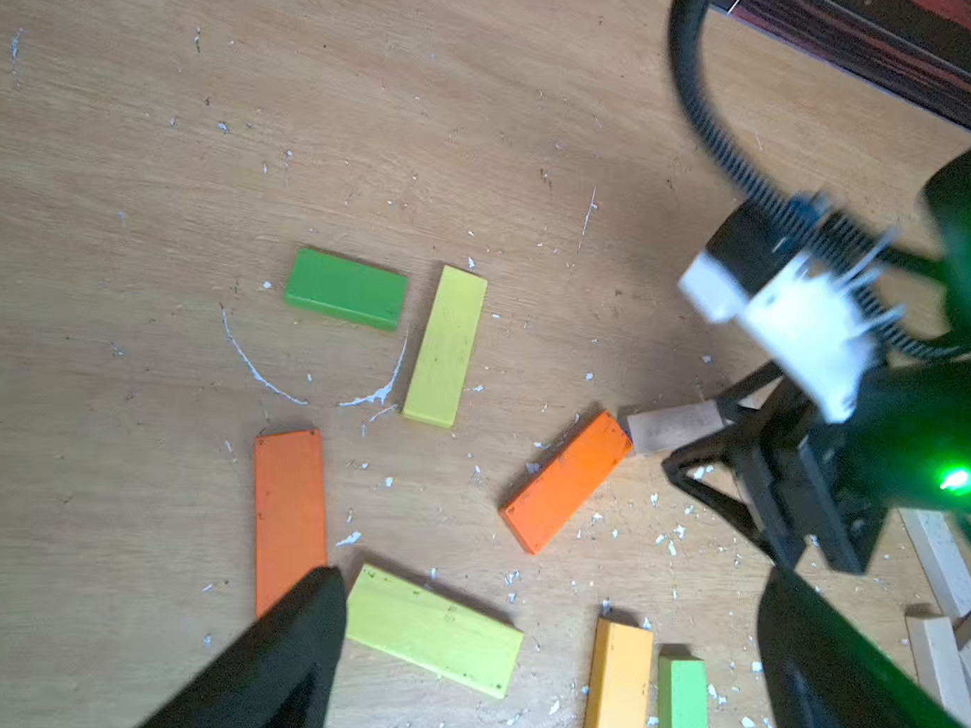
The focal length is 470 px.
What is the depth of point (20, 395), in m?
0.21
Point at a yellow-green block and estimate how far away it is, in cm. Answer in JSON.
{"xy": [434, 629], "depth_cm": 22.9}
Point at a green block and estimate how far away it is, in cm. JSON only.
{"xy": [348, 288], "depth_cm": 26.6}
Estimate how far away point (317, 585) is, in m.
0.09
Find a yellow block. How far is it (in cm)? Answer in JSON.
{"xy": [446, 346], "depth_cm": 27.7}
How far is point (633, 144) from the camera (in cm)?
40.8
